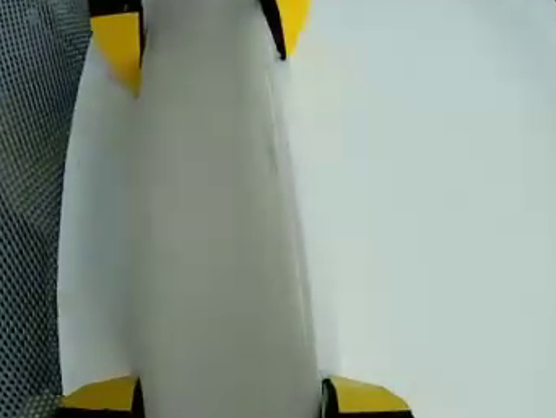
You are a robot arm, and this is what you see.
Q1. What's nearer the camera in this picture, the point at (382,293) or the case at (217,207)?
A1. The case at (217,207)

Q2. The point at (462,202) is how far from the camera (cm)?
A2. 15.8cm

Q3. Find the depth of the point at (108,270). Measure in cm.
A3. 12.7cm

